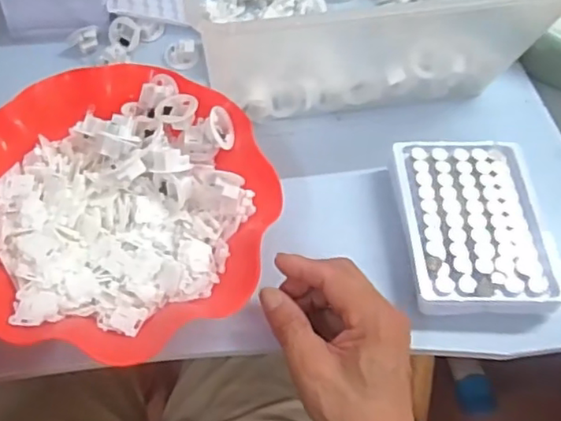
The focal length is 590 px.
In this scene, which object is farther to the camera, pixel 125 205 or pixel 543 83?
pixel 543 83

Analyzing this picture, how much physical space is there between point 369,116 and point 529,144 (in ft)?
0.421

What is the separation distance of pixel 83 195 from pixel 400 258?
0.242 metres

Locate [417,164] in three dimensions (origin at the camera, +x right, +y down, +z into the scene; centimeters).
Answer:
(10.1, -3.7, 47.8)

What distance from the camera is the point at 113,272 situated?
1.316ft

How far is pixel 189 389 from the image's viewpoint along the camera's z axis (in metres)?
0.564

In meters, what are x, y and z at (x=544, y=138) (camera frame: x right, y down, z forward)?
(0.213, -0.063, 0.531)

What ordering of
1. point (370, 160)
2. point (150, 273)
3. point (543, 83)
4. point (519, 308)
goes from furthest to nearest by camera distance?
1. point (543, 83)
2. point (370, 160)
3. point (519, 308)
4. point (150, 273)

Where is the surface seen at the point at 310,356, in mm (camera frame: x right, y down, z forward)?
(15, 86, 369)

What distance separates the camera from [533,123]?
1.763ft

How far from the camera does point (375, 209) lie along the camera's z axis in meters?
0.494

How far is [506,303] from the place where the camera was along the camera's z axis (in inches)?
17.54

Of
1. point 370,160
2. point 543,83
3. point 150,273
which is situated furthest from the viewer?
point 543,83

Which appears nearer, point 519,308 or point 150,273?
point 150,273

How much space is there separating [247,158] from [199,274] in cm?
9.3

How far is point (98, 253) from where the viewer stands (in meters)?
0.409

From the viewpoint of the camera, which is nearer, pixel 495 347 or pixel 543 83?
pixel 495 347

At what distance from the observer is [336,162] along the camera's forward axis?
0.511 metres

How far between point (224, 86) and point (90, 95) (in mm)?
112

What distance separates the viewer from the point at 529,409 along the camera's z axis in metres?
1.285

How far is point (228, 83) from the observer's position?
1.603 feet

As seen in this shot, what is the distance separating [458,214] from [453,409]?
75.3 cm

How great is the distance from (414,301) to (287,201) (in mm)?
121
